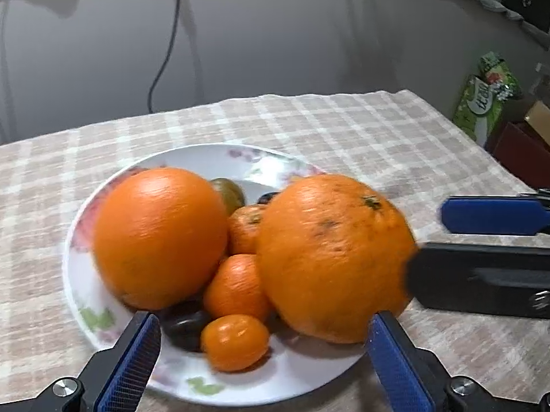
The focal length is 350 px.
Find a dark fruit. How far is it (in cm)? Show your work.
Pixel: (183, 322)
Opposite edges: (175, 345), (191, 300)
Size in the image = sqrt((191 - 175)**2 + (345 - 300)**2) = 48 px
True size ~ 2.2 cm
Depth = focal length * true size / size in the image = 350 * 2.2 / 48 = 16.0 cm
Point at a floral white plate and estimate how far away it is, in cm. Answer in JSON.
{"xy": [301, 364], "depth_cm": 14.7}
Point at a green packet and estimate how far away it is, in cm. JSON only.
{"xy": [479, 107], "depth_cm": 69.3}
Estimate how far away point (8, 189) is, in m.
0.23
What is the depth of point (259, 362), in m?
0.15
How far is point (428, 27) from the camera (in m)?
0.56
